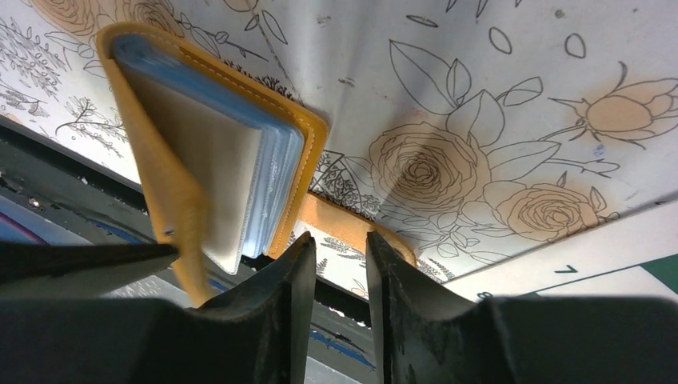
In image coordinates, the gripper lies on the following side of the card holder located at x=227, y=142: right.
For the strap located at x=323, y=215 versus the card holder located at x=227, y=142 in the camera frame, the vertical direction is down.
